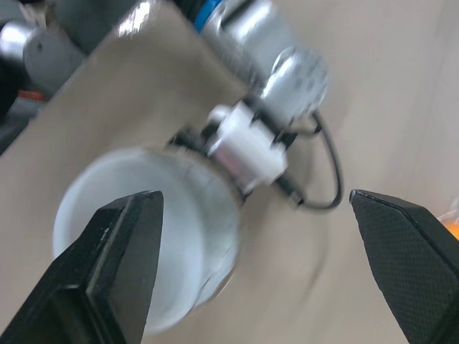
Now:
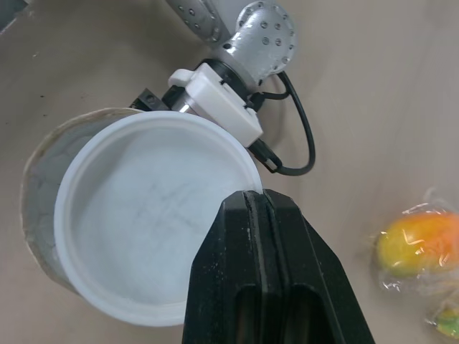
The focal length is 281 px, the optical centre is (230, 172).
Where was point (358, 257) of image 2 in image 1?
hidden
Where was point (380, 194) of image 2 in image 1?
hidden
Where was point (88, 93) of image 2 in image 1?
[139, 128]
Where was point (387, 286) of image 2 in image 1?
hidden
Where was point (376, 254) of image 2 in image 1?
hidden
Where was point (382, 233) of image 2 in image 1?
hidden
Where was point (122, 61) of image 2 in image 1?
[167, 98]
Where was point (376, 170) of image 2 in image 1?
[402, 182]
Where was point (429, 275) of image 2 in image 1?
out of view
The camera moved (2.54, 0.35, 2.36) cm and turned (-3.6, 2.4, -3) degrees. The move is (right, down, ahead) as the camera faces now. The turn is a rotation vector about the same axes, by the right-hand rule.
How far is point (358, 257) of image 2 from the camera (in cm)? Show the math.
Match in image 1: hidden, so can't triangulate
Depth ≈ 30.9 cm
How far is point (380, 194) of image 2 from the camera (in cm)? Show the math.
Match in image 1: hidden, so can't triangulate
Depth ≈ 32.6 cm
